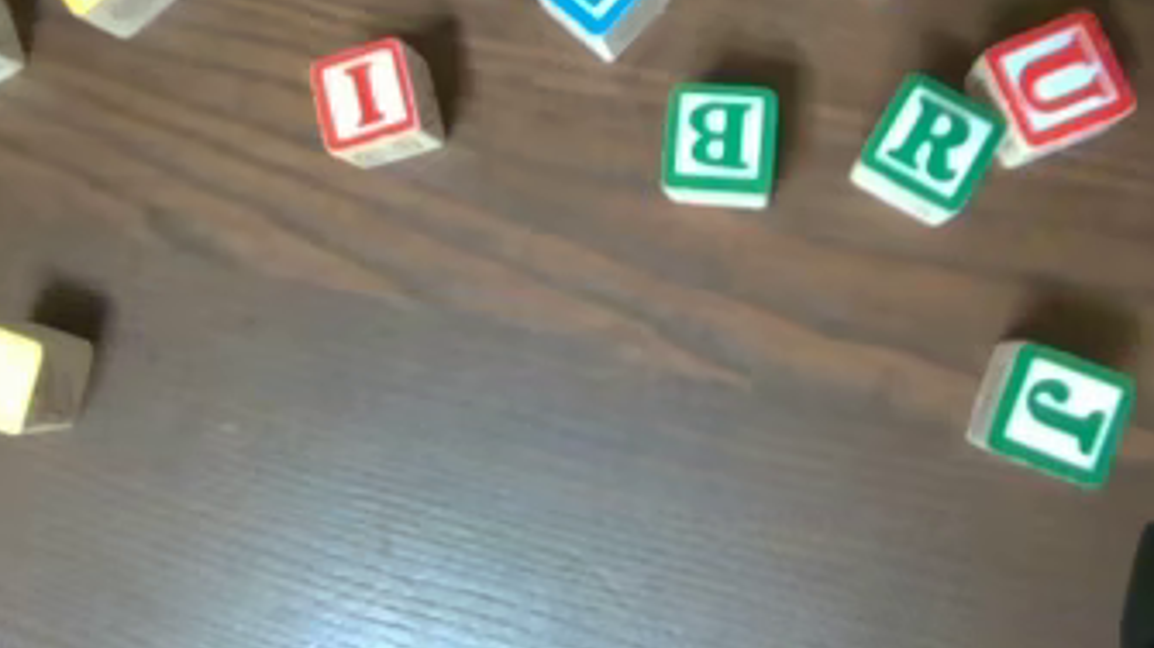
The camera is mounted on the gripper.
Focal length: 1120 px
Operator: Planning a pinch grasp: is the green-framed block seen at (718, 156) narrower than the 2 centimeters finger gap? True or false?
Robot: False.
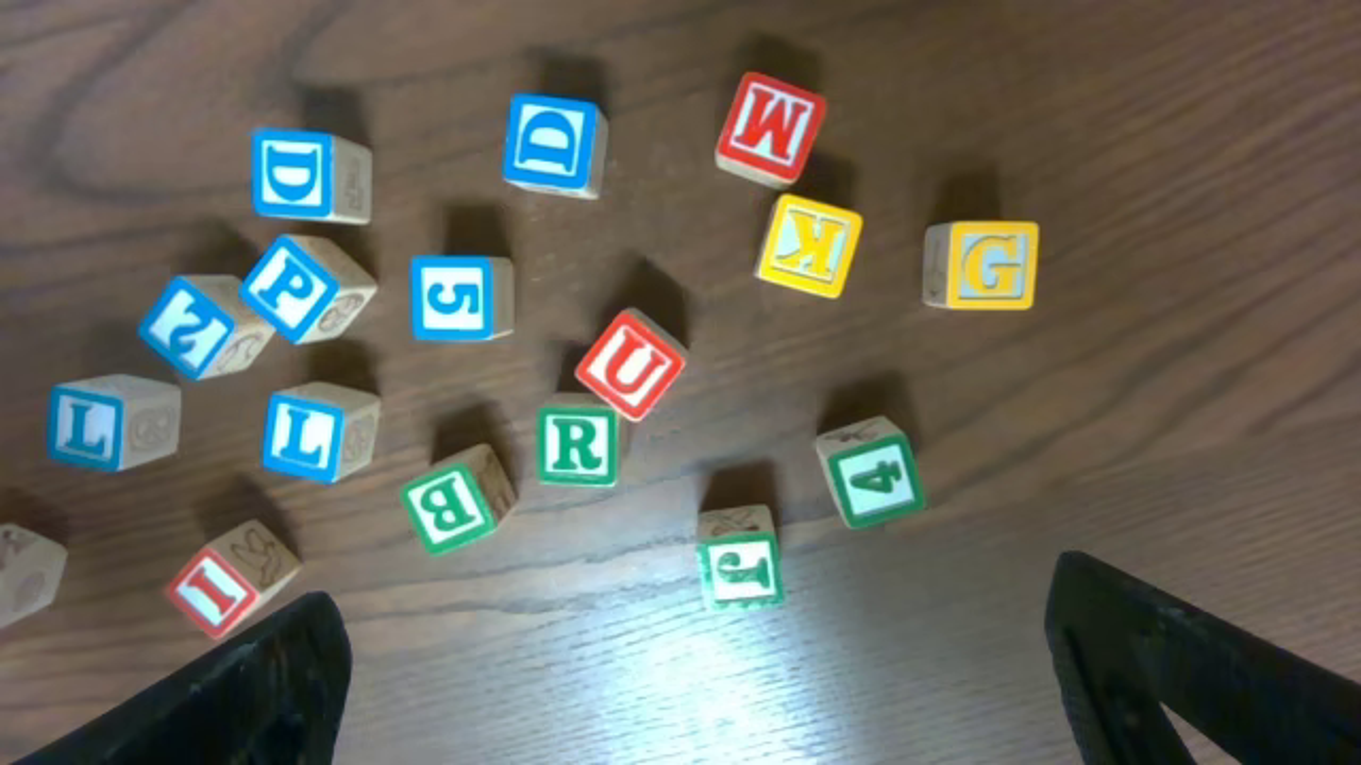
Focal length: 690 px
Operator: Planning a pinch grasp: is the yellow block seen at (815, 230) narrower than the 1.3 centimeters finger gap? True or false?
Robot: False.
